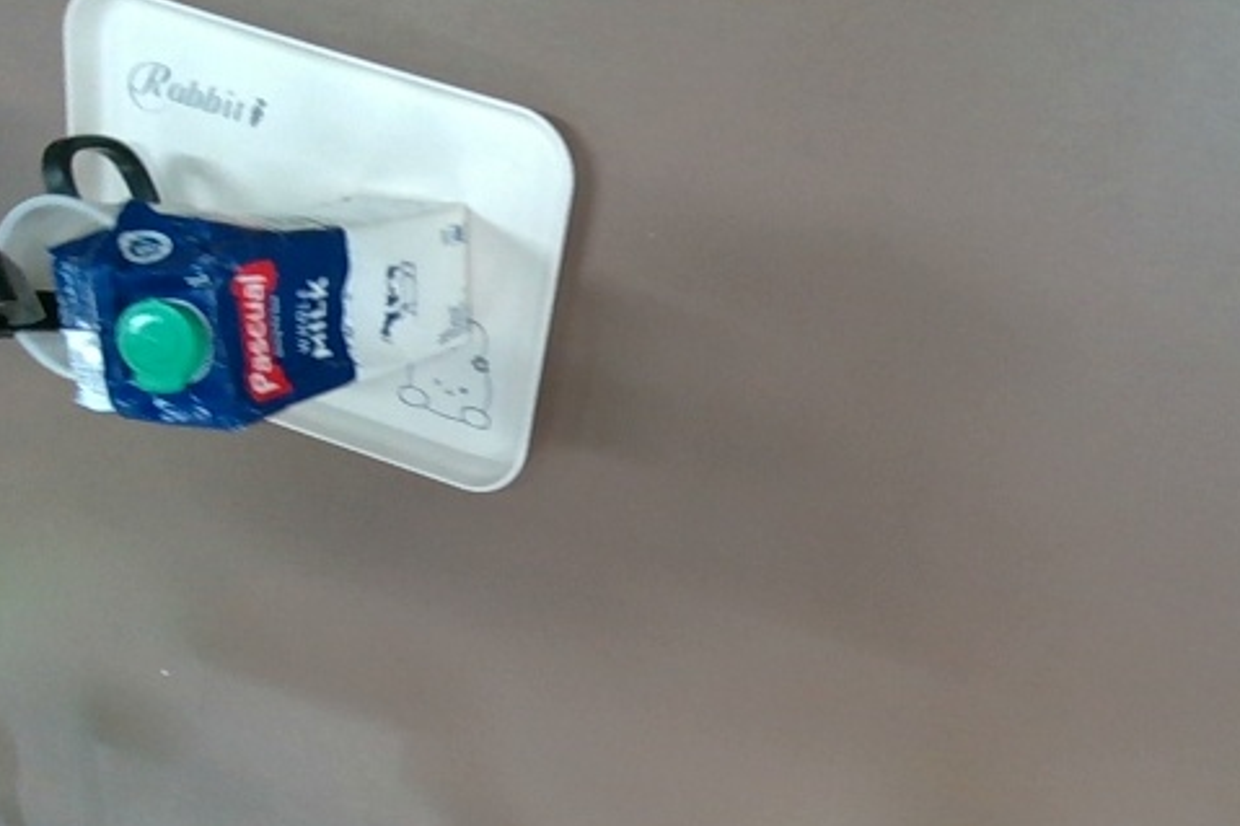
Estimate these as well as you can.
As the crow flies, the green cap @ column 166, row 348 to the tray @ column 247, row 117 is 24.2 cm.
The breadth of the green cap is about 3.4 cm.
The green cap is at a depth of 38.7 cm.
